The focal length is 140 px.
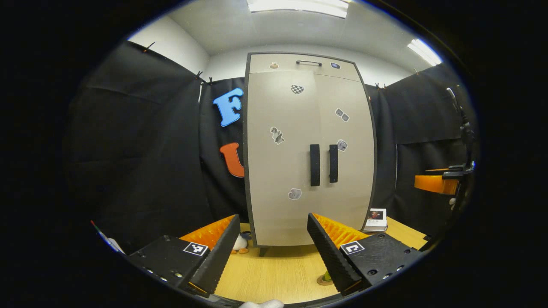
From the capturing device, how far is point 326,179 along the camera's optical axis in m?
0.45

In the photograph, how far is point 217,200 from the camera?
1.03 metres

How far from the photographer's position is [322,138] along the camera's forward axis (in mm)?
441

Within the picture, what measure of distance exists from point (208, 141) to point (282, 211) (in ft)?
2.72

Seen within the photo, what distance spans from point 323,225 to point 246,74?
22.07 inches

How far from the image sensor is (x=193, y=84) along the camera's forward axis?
76.8cm

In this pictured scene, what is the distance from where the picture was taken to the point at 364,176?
1.470ft

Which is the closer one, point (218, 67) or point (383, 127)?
point (383, 127)

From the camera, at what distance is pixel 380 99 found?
2.927 ft

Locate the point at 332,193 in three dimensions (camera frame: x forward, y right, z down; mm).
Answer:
(451, 199, 148)

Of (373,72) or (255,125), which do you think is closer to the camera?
(255,125)

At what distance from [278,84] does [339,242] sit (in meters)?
0.51

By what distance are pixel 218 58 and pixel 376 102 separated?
6.422 feet

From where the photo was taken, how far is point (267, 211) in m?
0.45

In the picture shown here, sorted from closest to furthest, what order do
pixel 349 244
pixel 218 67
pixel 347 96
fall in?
pixel 349 244
pixel 347 96
pixel 218 67

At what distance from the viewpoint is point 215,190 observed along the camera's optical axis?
1019 millimetres

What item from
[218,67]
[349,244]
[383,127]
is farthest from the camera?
[218,67]

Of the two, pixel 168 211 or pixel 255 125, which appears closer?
pixel 255 125

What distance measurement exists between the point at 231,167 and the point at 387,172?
4.320 ft

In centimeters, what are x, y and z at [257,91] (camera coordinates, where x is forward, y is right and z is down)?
(43.2, -6.9, -25.8)

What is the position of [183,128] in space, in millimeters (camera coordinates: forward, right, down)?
(748, -618, -208)

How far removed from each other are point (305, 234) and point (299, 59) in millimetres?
817

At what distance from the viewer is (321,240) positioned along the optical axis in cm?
9.9
